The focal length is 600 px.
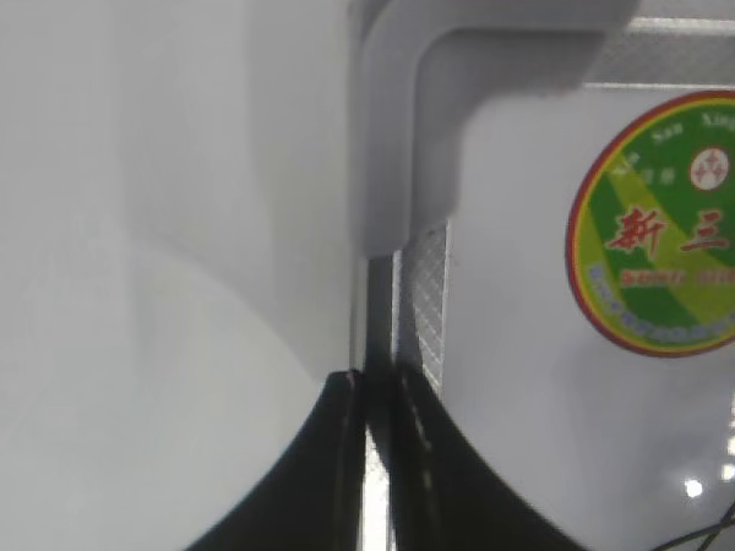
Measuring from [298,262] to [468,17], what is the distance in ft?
0.18

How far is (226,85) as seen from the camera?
0.11 m

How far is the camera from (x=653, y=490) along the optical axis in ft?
0.47

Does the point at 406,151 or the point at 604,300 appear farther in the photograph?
the point at 604,300

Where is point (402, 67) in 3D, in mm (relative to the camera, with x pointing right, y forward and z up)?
(6, 100, 35)

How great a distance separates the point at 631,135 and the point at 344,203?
0.185ft

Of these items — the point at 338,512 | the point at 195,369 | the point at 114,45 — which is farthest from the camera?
the point at 195,369

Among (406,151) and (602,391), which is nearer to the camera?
(406,151)

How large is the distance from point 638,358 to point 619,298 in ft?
0.05

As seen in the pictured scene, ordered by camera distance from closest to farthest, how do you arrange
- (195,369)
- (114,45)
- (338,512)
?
(338,512) < (114,45) < (195,369)

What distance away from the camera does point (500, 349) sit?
127 mm

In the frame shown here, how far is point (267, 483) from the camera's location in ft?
0.26

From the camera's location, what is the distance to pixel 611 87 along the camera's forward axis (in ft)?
0.37

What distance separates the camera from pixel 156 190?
0.11 m

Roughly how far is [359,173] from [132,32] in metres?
0.04

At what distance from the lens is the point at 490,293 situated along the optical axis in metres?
0.12

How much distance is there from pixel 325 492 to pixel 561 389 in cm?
7.3

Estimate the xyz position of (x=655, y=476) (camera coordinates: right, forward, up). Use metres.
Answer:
(0.067, 0.144, -0.047)

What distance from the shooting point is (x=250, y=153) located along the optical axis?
0.363 feet

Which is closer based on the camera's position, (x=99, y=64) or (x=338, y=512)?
(x=338, y=512)

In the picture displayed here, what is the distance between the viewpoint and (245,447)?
5.09 inches

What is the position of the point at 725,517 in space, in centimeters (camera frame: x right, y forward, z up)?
(8.7, 15.0, -5.9)

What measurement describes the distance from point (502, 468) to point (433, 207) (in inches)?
2.48
